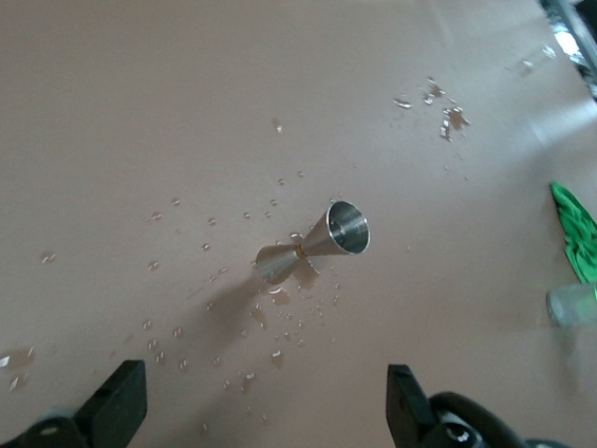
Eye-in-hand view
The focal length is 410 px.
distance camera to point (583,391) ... 731 millimetres
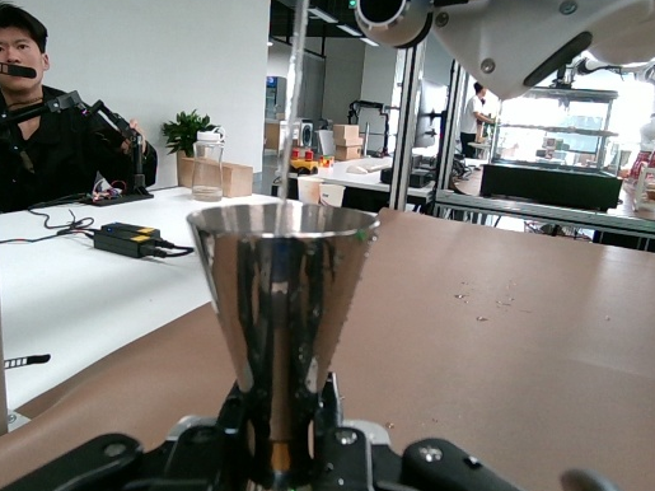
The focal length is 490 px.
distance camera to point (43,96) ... 1194 millimetres
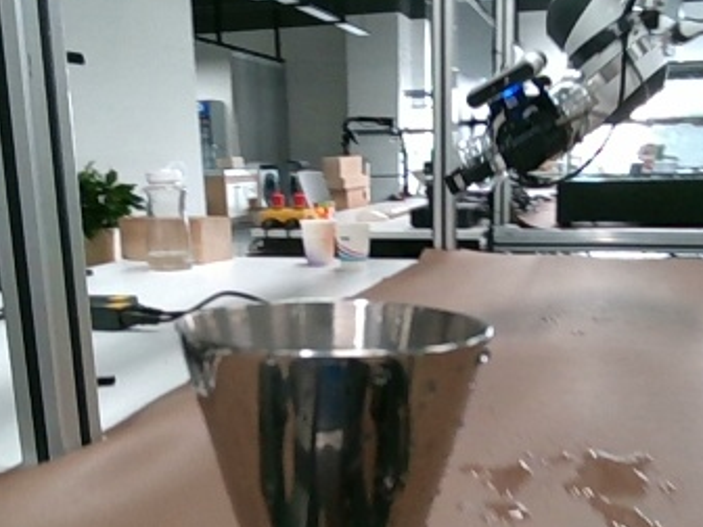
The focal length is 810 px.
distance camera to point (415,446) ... 106 millimetres
